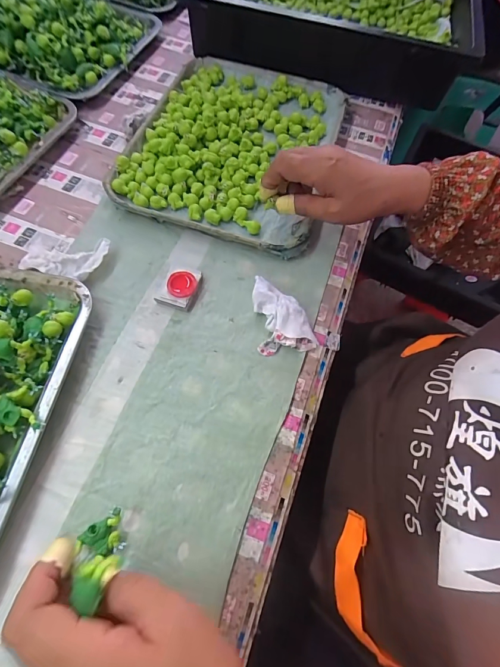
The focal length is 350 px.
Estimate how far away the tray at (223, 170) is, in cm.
49.3
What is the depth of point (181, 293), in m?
0.37
